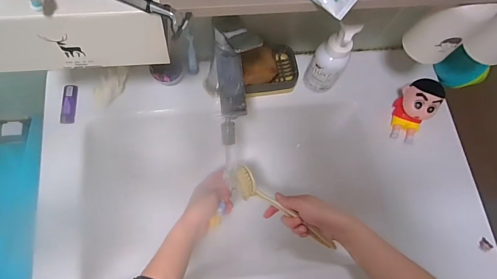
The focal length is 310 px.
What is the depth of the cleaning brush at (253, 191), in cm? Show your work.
Edge pixels: (237, 166), (330, 248)
Physical size across the view: about 21.2 cm
Size in the image = sqrt((330 - 237)^2 + (248 - 166)^2) = 124 px
Distance = focal length * physical size / size in the image = 310 * 21.2 / 124 = 53.0 cm
